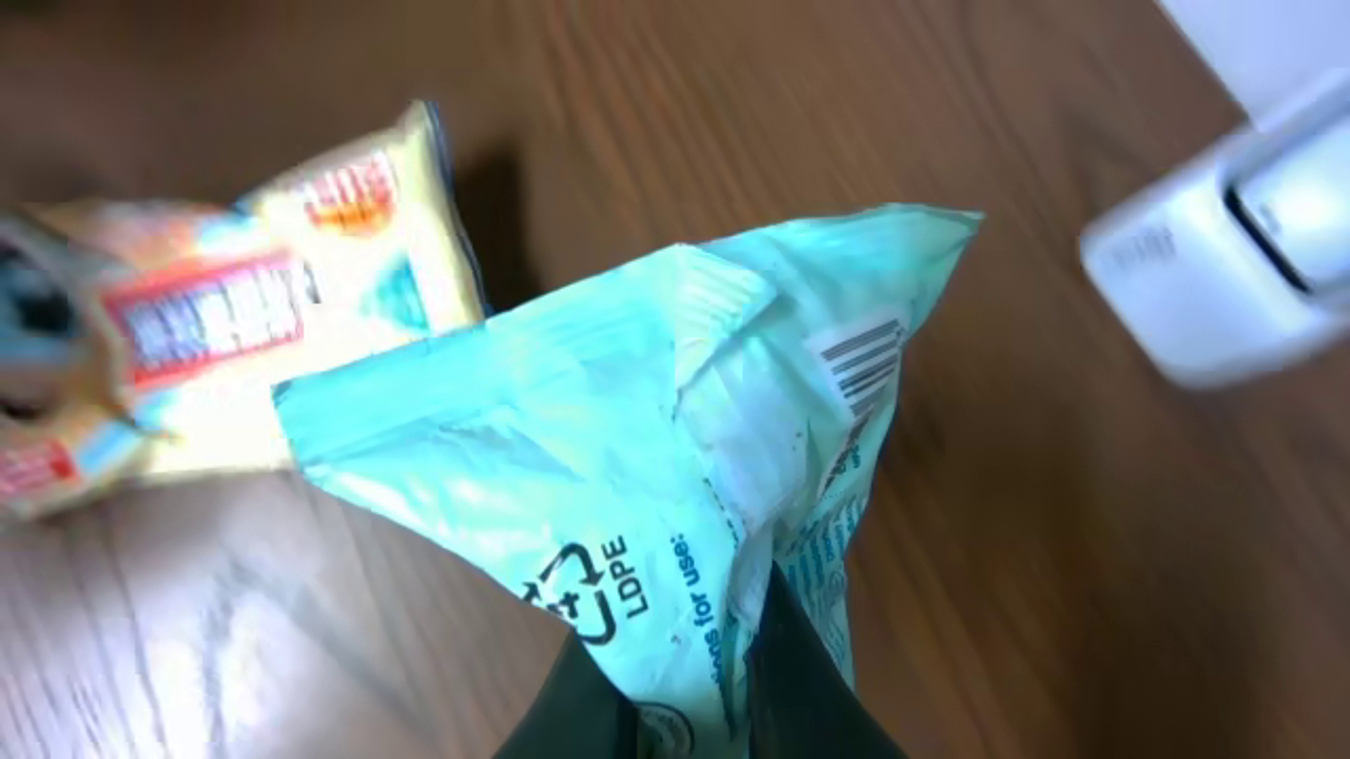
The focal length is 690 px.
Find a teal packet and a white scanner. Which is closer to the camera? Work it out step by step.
Teal packet: at (621, 441), depth ≈ 7.1 cm
White scanner: at (1216, 260), depth ≈ 29.4 cm
Compare the depths: 7.1 < 29.4
Answer: teal packet
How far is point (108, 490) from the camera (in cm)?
27.5
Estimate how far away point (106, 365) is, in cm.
25.8
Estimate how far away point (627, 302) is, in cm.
7.8
